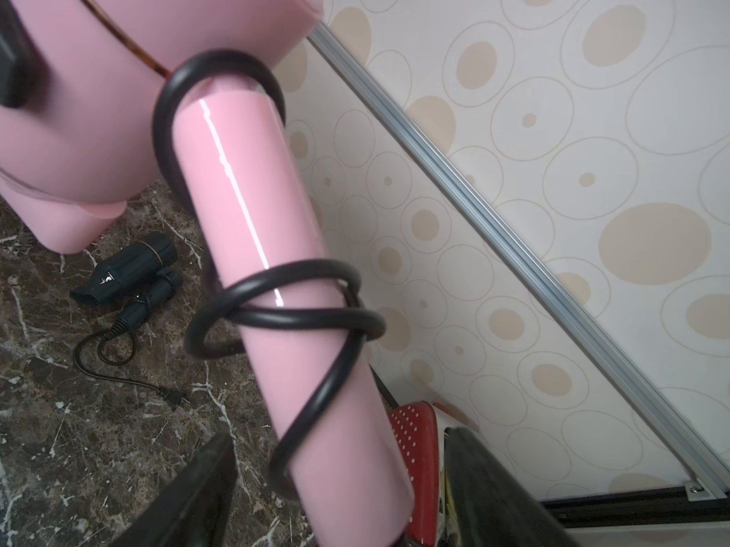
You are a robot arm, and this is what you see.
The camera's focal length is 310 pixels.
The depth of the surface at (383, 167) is 61.6 centimetres.
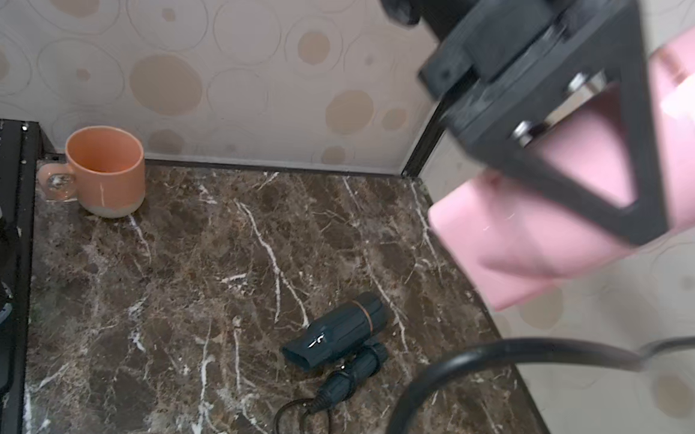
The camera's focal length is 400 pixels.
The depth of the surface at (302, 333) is 58.2 centimetres.
